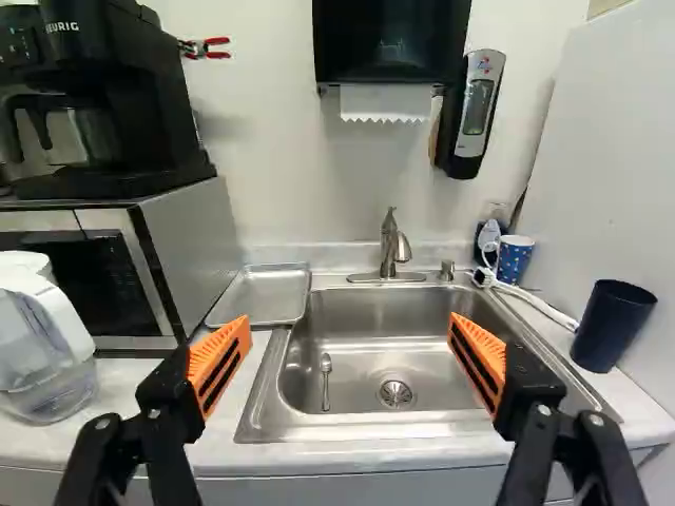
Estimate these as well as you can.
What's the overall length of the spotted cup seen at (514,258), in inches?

My estimate is 5.9 inches.

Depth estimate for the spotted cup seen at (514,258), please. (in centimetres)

Roughly 73.0 centimetres from the viewpoint.

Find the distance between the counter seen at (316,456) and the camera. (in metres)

It's roughly 0.367 metres from the lens.

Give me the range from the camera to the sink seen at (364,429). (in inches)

It's roughly 15.7 inches from the lens.

